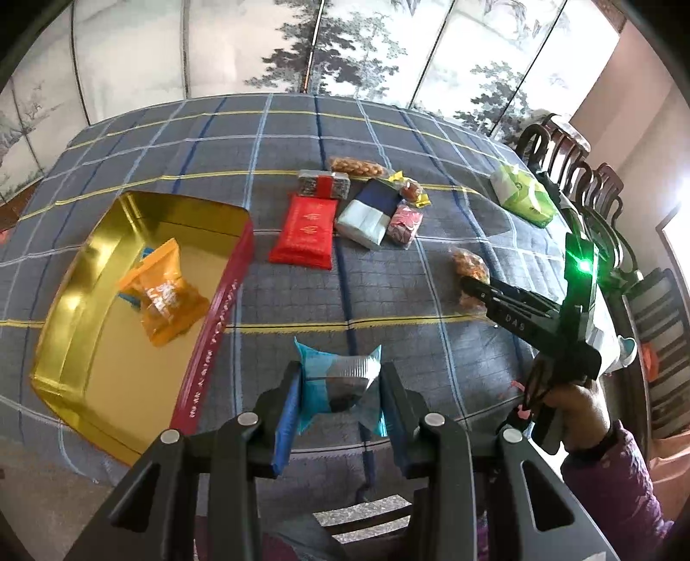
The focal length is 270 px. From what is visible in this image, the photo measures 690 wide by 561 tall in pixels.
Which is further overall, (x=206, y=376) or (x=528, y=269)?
(x=528, y=269)

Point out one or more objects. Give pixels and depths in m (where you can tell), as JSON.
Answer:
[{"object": "navy-and-white packet", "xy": [371, 214], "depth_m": 0.294}, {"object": "plaid cloth", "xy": [280, 138], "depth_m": 0.367}, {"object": "orange packet", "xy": [166, 298], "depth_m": 0.185}, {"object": "red packet", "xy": [307, 231], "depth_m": 0.267}, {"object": "gold tin", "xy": [78, 276]}, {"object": "pink packet", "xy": [403, 222], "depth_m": 0.289}]

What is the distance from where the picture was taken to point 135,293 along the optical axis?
7.06 inches

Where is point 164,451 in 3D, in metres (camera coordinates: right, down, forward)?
(-0.050, 0.044, 0.053)

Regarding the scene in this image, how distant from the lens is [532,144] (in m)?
1.01

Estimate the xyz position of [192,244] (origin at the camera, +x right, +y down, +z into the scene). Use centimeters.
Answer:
(-15.9, -5.7, 25.0)

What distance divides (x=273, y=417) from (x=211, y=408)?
14.9 cm

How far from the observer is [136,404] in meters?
0.17

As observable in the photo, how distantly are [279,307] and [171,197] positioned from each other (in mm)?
163

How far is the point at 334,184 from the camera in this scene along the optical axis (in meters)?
0.29

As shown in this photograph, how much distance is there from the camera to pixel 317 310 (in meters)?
0.24

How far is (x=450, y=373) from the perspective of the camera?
0.786ft

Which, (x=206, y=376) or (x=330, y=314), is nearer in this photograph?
(x=206, y=376)

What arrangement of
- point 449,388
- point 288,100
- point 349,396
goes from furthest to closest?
1. point 288,100
2. point 449,388
3. point 349,396

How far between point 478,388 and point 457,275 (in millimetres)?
136

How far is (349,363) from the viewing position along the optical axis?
10.9cm

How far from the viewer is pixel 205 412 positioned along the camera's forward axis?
0.18 meters

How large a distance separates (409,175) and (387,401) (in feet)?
1.24
